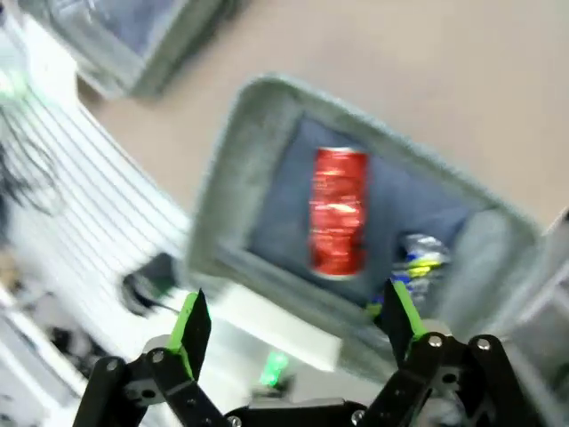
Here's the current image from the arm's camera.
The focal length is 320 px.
The estimated depth of point (x=153, y=56) from the camera is 24.3 centimetres.
The camera sees point (x=309, y=258) at a depth of 34.8 centimetres.
In this image, the depth of point (x=507, y=94) is roughly 27.6 centimetres.
Between point (x=212, y=135) and point (x=62, y=203), the more distant from the lens is point (x=62, y=203).
